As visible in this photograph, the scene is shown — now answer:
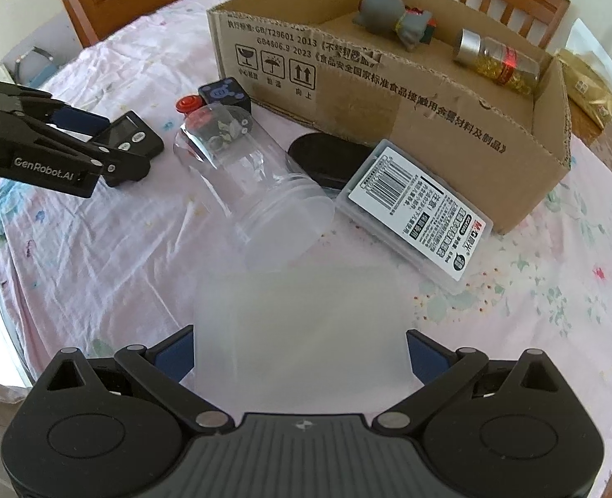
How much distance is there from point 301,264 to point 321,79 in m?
0.113

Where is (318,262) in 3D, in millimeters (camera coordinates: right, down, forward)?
(7, 7, 166)

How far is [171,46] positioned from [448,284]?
35.5cm

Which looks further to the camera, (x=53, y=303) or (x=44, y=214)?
(x=44, y=214)

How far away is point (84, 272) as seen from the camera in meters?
0.158

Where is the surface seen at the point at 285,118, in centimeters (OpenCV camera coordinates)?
(-1.5, -9.6, 21.3)

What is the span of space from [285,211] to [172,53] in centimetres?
27.0

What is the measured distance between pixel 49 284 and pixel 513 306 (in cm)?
30.1

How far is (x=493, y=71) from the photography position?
0.231 metres

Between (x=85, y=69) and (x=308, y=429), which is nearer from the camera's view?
(x=308, y=429)

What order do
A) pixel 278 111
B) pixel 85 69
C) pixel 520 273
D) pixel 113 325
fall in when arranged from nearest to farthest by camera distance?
pixel 113 325
pixel 520 273
pixel 278 111
pixel 85 69

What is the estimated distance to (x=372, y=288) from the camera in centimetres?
12.2

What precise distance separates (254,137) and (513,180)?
0.456 feet

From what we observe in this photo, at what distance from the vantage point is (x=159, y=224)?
173 millimetres

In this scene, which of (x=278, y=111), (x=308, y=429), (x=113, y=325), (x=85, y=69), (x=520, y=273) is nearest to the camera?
(x=308, y=429)

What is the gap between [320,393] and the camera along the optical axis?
10.6 centimetres

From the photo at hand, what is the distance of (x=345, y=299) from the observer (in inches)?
4.72

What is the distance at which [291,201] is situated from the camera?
0.406 ft

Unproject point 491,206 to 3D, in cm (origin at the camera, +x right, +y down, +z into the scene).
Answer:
(11.1, -2.6, 16.0)

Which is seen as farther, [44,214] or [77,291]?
[44,214]

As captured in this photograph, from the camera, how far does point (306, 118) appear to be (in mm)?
204

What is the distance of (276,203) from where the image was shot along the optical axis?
12.2cm

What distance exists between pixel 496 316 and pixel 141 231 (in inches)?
8.72
